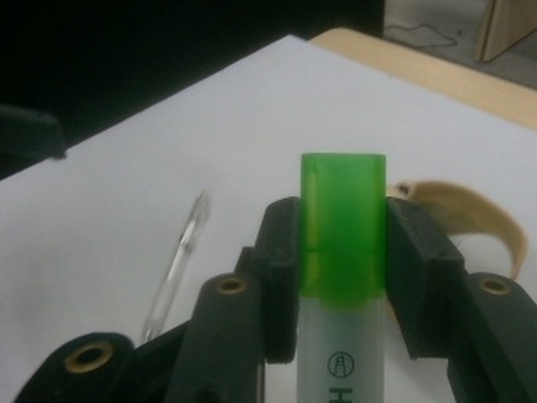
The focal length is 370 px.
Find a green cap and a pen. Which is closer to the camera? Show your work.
Green cap: at (343, 182), depth ≈ 8.0 cm
Pen: at (155, 318), depth ≈ 26.1 cm
Compare the depths: 8.0 < 26.1
Answer: green cap
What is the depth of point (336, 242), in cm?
8.1
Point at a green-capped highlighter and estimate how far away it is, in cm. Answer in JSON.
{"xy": [341, 329], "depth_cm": 8.1}
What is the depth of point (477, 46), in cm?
161.8
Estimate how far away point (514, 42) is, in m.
1.684
